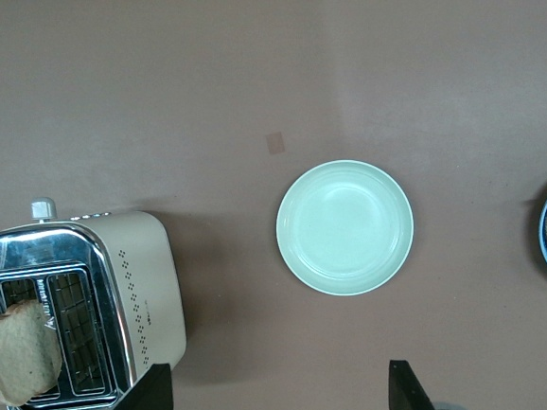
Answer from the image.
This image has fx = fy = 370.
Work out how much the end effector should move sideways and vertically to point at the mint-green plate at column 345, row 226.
7 cm right; 3 cm up

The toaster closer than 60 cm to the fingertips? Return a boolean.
true

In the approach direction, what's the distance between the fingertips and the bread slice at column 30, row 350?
22 cm

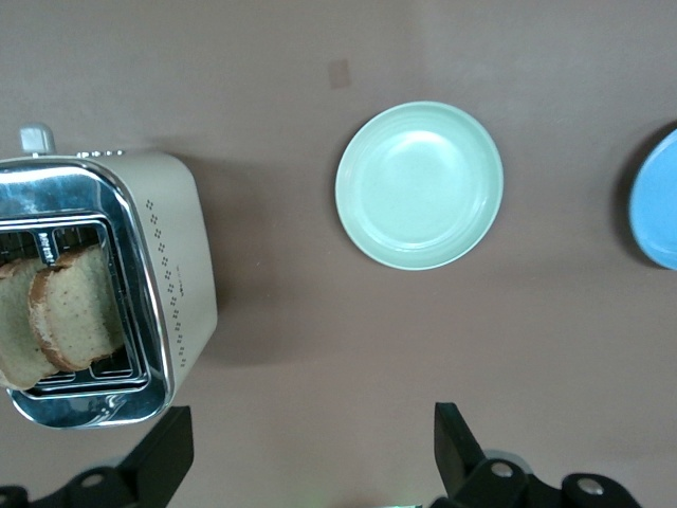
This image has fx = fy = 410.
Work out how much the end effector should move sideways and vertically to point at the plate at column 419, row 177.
10 cm right; 13 cm up

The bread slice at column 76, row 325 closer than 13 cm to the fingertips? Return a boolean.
false

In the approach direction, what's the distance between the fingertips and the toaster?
18 cm

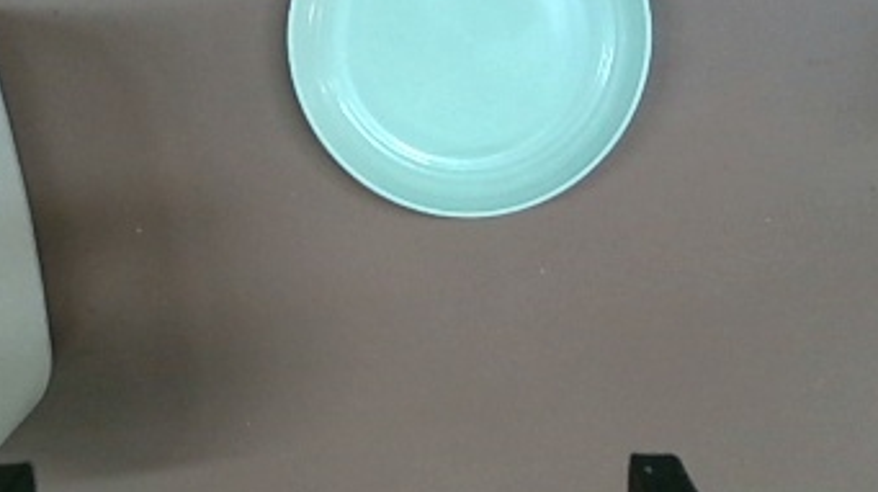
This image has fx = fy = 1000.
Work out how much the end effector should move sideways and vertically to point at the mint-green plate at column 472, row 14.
5 cm right; 8 cm up

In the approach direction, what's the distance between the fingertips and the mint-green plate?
41 cm

